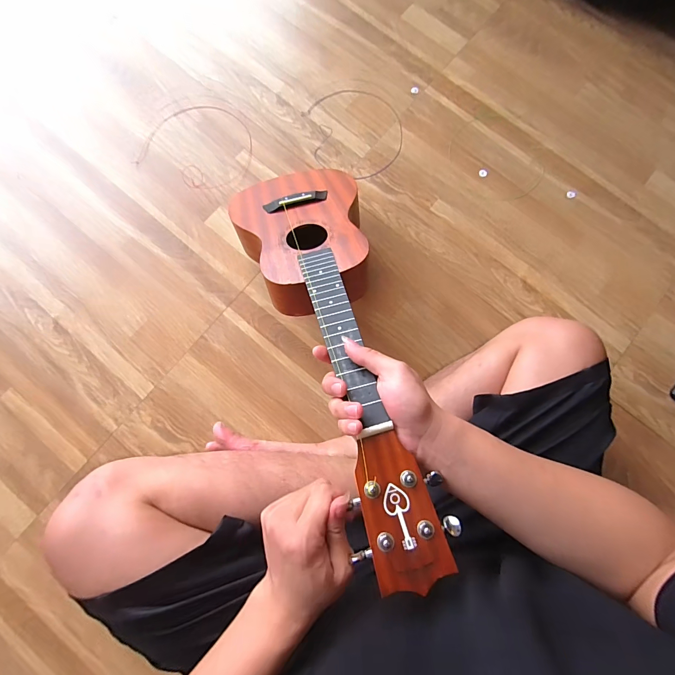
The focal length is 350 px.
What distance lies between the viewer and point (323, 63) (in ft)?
2.341

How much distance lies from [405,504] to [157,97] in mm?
857

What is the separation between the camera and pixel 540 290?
2.117 ft

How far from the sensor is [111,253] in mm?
647

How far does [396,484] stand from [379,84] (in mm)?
758

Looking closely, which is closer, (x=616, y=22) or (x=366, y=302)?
(x=366, y=302)

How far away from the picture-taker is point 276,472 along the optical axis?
45.6cm

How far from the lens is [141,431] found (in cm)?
59.7

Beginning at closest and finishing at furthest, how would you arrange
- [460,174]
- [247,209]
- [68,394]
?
[247,209]
[68,394]
[460,174]

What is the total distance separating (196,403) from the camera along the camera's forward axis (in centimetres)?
60.3

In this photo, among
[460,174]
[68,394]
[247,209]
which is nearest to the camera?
[247,209]

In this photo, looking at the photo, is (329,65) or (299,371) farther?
(329,65)

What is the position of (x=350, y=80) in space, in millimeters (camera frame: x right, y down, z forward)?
(27, -521, 707)

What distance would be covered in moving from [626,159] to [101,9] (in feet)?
3.826

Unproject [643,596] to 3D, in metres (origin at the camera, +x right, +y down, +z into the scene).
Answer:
(0.247, 0.209, 0.282)

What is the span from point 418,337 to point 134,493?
0.474 m

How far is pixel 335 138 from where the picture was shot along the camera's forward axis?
68.8cm

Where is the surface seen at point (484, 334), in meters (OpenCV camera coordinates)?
(0.258, -0.006, 0.612)

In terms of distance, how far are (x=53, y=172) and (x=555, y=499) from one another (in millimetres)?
935

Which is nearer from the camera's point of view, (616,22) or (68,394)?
(68,394)

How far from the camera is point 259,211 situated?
545mm

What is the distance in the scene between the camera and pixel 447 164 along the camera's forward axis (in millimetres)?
679

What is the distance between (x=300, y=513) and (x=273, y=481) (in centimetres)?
15.8
